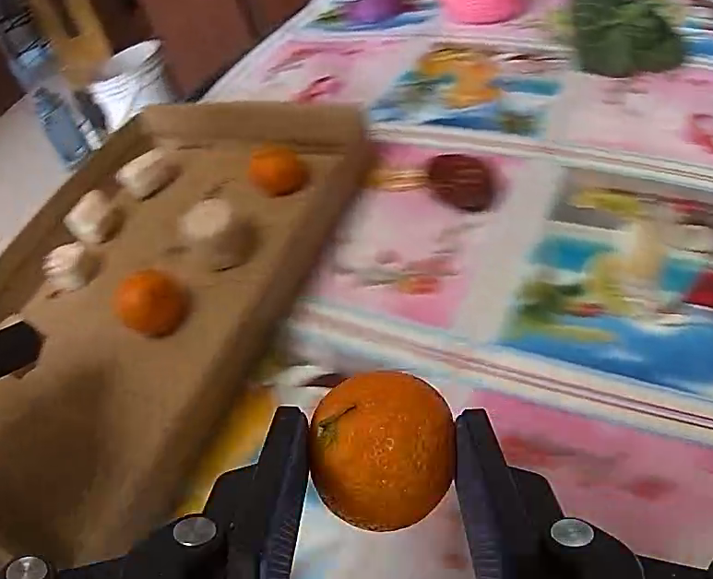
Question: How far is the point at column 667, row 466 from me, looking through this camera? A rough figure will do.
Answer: Approx. 18 cm

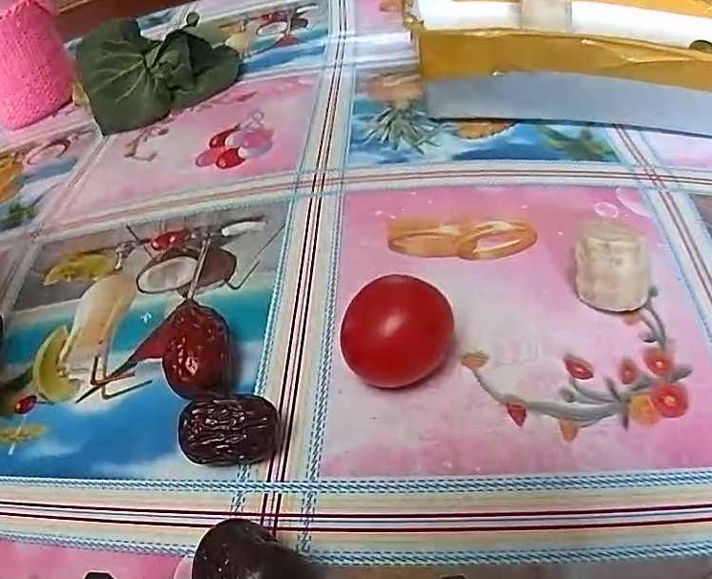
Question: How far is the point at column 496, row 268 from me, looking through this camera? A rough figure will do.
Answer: Approx. 20 cm

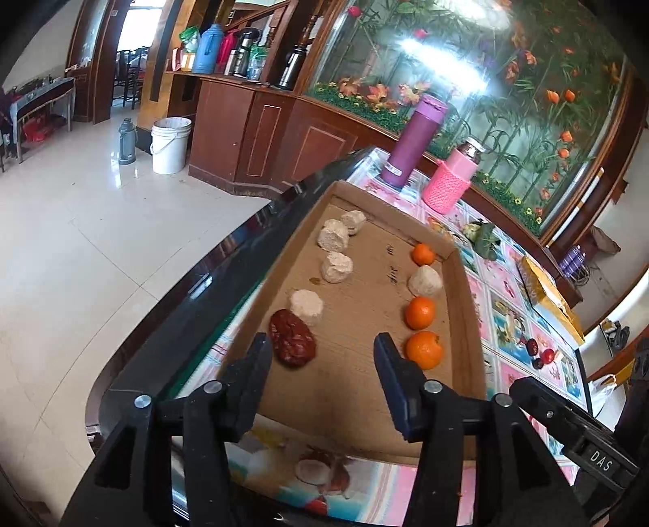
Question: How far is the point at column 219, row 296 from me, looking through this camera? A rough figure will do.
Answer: Approx. 19 cm

